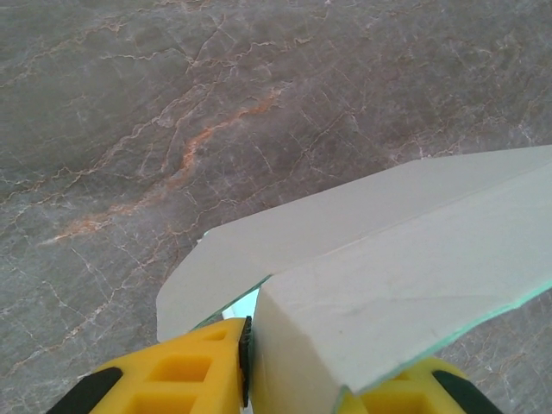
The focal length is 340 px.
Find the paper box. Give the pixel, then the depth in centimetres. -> (388, 285), 6.8cm
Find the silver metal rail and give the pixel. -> silver metal rail not found
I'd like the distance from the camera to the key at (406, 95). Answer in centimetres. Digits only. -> no key visible
